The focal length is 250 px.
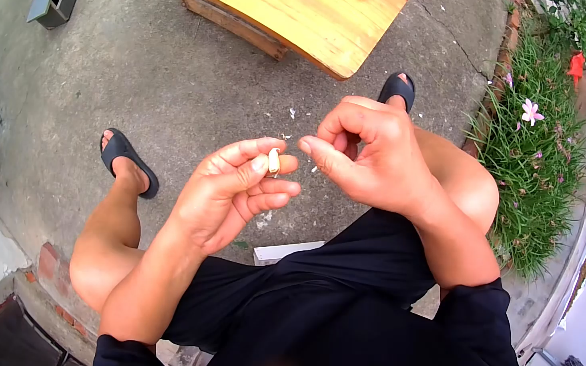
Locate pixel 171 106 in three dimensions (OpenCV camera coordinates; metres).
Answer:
(-0.376, -0.235, 0.670)

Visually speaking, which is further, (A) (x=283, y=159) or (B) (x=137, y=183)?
(B) (x=137, y=183)

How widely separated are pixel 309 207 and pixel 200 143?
1.287 ft

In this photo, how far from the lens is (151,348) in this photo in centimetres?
25.3

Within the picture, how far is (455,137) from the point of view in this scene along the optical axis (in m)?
0.80

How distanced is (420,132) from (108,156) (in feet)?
2.83

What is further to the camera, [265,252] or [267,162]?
[265,252]

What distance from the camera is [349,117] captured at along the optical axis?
0.651 feet

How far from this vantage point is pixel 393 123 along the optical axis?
18.5 cm

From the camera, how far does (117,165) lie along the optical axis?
1.921ft

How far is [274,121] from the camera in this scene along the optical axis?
71.8cm

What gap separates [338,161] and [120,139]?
0.72 meters

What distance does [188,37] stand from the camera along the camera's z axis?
63.0 centimetres

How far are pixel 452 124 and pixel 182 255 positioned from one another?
38.70 inches

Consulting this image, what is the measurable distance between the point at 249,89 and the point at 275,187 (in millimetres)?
533

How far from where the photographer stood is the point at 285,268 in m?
0.48

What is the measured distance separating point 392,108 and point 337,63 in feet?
0.22

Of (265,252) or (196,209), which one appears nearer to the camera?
(196,209)

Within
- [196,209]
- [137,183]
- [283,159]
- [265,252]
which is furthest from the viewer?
[265,252]

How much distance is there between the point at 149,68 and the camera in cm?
63.3

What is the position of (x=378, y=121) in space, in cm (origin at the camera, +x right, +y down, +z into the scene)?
(7.0, -4.9, 18.6)

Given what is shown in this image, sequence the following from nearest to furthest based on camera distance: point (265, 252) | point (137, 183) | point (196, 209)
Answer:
point (196, 209) → point (137, 183) → point (265, 252)

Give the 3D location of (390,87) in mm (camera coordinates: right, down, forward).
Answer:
(318, -307, 708)
